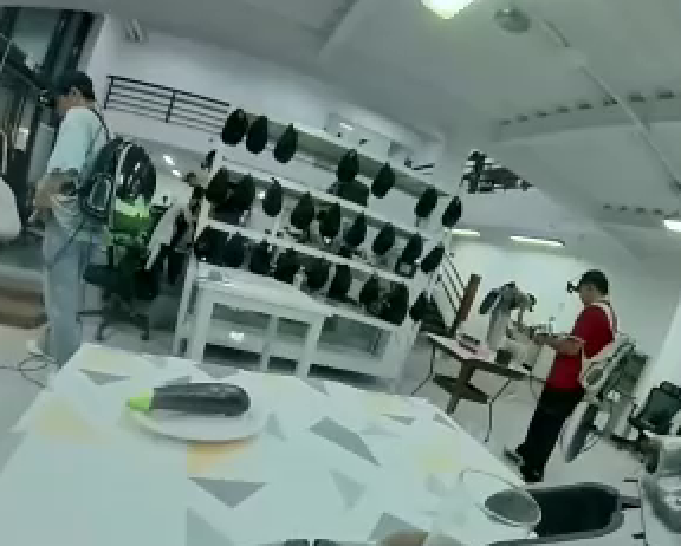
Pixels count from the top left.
Operator: Guess how far pixel (13, 249) is from the lens. In centimetres, please. Return JSON.
Robot: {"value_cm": 303}
Operator: is pixel (606, 464) closer than 130 cm to the camera
Return JSON.
Robot: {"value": false}
Operator: Say how far pixel (606, 464) is from pixel (223, 180). In centimetres, please. Return JSON.
Robot: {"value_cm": 440}
Operator: Can you tell how far pixel (164, 303) is from the camera, in centimetres? Return JSON.
Robot: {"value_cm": 288}
Operator: I'd like the distance from the camera to pixel (362, 535). In centimetres, please. Return JSON.
Robot: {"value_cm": 28}
